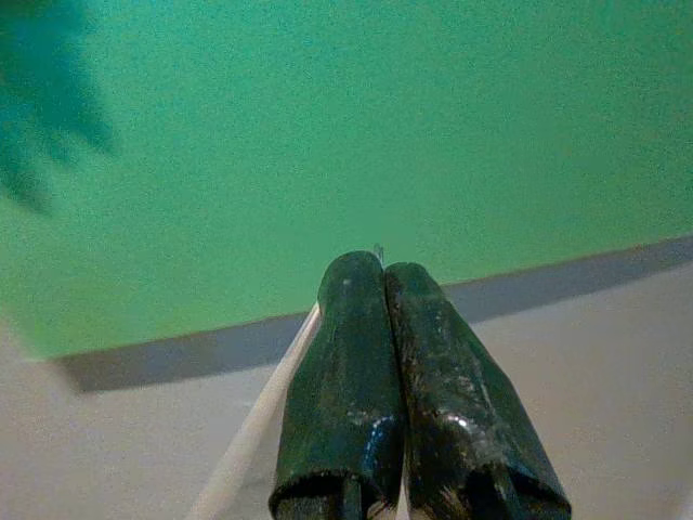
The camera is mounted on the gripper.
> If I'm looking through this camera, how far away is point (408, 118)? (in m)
0.255m.
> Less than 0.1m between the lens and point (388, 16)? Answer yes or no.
No.
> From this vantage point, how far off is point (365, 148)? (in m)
0.260m.
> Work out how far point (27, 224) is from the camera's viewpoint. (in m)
0.262m.
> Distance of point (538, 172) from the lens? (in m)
0.279m.
